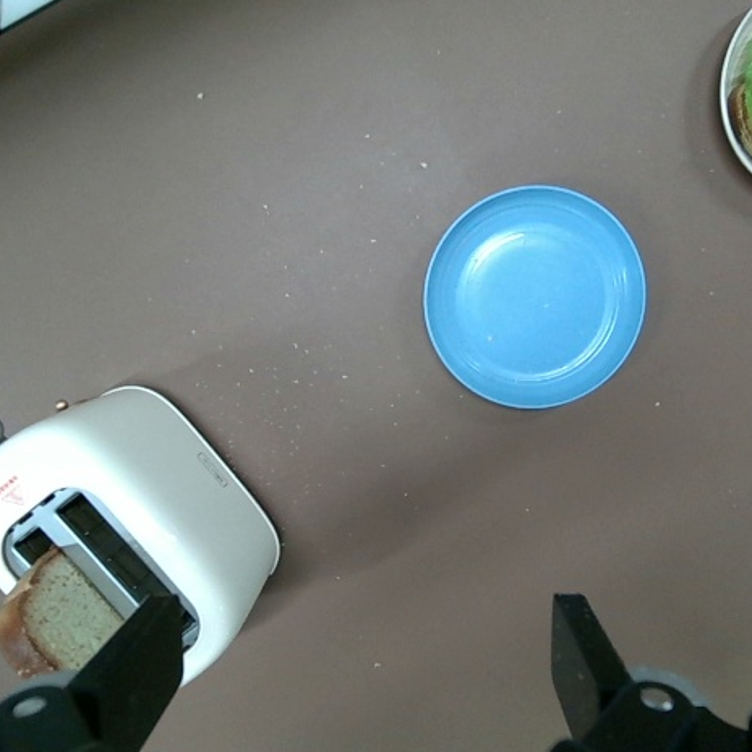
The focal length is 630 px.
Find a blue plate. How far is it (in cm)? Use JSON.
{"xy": [535, 282], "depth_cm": 57.2}
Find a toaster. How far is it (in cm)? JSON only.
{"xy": [114, 480], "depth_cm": 44.5}
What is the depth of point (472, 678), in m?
0.635
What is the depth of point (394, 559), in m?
0.618
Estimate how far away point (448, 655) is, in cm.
63.2
